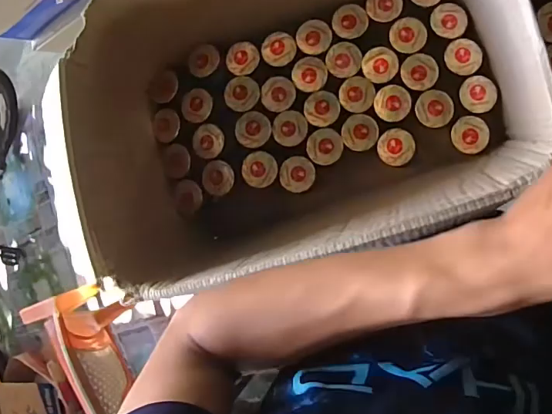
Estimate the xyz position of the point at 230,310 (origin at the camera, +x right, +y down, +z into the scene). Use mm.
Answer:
(-31, 66, 303)

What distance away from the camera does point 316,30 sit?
0.603 metres

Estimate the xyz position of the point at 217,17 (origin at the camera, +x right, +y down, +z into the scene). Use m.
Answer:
(-0.088, -0.245, 0.594)

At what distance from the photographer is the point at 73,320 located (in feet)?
4.579

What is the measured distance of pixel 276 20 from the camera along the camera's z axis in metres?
0.605

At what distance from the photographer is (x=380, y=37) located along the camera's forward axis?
580 mm

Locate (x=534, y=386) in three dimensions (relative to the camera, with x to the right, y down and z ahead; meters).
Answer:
(0.158, 0.120, 0.256)

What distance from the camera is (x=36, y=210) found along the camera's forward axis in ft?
6.636

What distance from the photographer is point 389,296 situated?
0.254 meters

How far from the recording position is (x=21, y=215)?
2.058m

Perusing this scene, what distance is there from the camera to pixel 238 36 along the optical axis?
0.618 meters

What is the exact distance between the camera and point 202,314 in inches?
12.48
